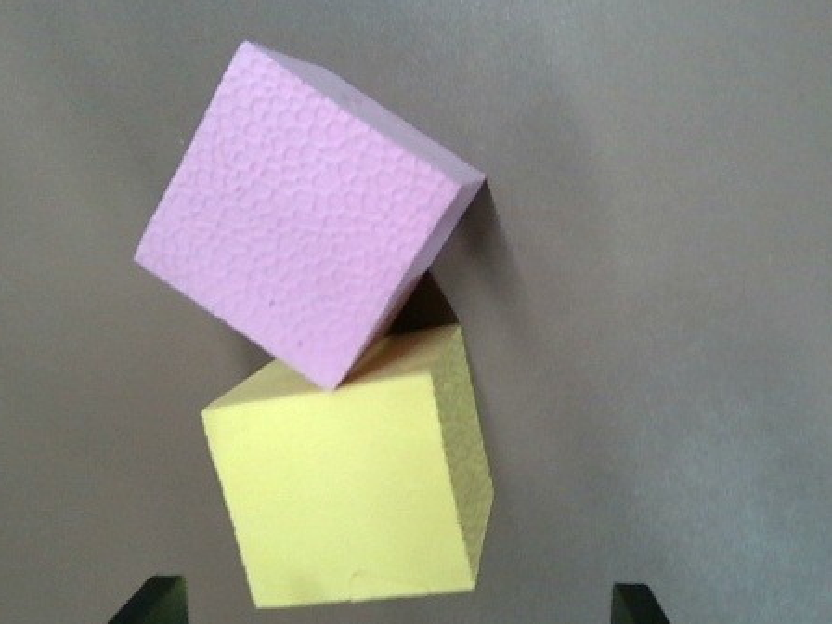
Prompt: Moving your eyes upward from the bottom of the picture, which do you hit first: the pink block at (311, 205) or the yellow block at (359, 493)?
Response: the yellow block

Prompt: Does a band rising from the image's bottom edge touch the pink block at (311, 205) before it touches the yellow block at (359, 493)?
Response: no

